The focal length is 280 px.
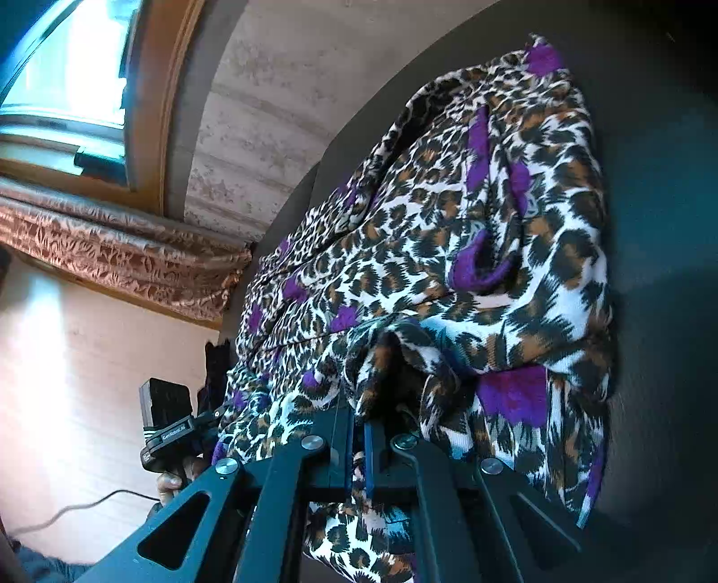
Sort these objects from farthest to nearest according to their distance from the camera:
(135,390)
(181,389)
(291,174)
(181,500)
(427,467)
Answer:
1. (135,390)
2. (291,174)
3. (181,389)
4. (427,467)
5. (181,500)

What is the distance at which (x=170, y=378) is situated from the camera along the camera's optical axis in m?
1.473

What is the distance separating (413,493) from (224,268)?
81.4cm

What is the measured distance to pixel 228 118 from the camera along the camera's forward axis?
0.373 meters

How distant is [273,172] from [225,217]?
221 mm

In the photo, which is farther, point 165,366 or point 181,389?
point 165,366

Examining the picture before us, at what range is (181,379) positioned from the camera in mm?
1516

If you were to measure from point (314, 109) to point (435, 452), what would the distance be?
48.0 centimetres

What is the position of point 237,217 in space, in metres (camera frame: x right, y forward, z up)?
(-0.310, 0.642, 0.241)

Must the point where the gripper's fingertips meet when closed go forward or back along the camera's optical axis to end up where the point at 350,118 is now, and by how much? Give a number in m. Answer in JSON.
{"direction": "forward", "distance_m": 0.246}

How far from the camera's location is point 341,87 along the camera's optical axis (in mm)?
319

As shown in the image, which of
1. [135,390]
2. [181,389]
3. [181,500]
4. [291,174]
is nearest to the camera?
[181,500]

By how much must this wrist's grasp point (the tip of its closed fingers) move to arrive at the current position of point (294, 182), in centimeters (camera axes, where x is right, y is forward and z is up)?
(-13.5, 40.4, 30.8)

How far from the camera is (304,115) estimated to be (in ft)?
1.230

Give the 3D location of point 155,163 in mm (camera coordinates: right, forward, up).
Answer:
(-466, 445, 339)

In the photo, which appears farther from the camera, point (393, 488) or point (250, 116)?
point (250, 116)

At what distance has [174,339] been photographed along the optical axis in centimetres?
154.9

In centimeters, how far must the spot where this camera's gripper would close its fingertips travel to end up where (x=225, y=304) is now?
89.7

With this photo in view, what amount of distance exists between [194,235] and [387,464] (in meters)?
0.751

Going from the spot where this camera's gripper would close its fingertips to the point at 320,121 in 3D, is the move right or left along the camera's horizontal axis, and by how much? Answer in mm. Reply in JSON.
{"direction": "left", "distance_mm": 63}

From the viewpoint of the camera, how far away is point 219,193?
562mm

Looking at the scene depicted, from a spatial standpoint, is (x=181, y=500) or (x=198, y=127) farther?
(x=198, y=127)

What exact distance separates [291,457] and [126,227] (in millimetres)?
792

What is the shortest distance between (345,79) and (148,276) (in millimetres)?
780

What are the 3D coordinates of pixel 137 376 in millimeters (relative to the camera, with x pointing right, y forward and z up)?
(-1414, 1329, -432)

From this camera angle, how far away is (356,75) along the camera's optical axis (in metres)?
0.293

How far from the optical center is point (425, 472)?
66mm
